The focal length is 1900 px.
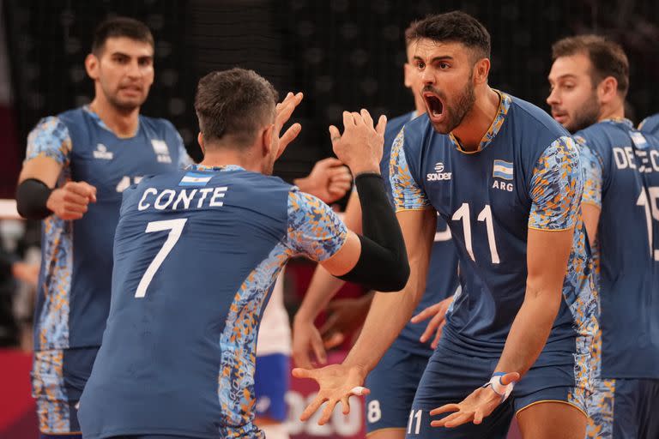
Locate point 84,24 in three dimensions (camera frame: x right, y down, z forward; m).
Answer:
(-3.05, -2.43, 23.62)

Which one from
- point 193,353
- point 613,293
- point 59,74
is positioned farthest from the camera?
point 59,74

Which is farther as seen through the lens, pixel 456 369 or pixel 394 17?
pixel 394 17

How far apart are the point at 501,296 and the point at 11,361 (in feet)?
21.6

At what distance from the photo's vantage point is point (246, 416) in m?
5.96

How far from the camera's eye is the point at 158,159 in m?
10.3

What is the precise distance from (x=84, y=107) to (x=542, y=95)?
14.2 metres

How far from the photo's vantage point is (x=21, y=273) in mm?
14945

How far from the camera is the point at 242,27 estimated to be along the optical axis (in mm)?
25047

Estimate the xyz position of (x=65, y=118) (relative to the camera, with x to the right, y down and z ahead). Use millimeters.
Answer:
(-1397, -534, 10055)

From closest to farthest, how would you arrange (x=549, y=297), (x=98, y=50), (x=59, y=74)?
(x=549, y=297)
(x=98, y=50)
(x=59, y=74)

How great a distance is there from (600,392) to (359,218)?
183cm

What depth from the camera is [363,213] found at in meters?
6.50

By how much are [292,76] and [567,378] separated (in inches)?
682

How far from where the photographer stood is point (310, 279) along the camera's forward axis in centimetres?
2297

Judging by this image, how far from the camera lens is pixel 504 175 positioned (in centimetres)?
728

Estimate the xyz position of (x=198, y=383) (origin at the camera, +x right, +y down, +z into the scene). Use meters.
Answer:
(-0.39, 0.50, 5.73)

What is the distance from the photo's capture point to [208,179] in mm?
6121

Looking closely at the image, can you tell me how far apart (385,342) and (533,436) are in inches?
28.6

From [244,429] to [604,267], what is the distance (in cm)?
339

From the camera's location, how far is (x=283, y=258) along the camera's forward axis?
20.2ft

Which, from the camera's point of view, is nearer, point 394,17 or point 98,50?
point 98,50

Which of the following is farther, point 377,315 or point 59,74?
point 59,74
